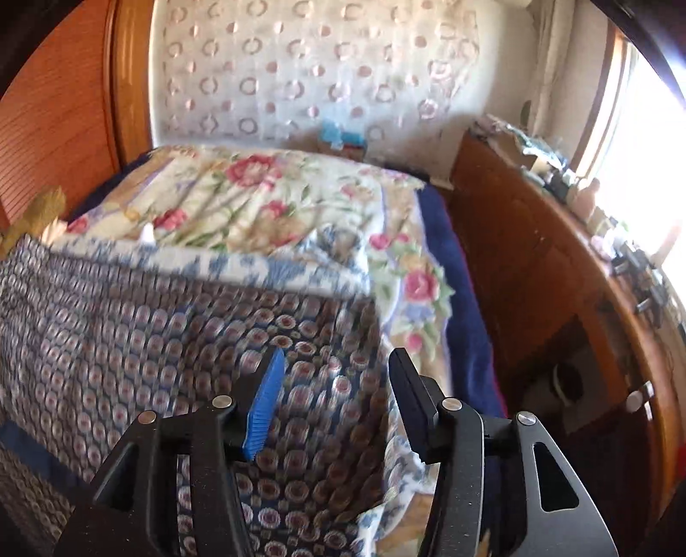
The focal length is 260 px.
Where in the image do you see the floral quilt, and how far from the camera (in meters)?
[266, 201], 0.846 meters

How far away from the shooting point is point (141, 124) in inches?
52.41

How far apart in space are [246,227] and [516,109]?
2060mm

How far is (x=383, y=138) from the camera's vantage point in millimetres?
1651

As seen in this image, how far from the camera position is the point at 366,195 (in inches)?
38.79

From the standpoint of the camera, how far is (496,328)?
1139 millimetres

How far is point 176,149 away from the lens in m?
1.015

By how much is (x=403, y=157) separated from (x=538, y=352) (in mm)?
1554

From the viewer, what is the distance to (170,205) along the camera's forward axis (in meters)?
0.768

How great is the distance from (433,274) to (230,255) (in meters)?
0.600

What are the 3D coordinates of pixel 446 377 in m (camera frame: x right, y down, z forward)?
(0.230, 0.201, 0.501)

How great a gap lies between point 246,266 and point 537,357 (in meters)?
1.152

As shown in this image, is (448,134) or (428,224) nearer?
(428,224)

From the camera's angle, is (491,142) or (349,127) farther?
(349,127)

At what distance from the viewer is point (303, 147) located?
1.744 meters

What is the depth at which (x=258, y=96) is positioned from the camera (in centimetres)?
144.5

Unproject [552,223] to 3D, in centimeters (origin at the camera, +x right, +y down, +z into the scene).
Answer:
(90.7, -25.0, 81.6)

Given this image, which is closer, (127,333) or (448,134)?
(127,333)
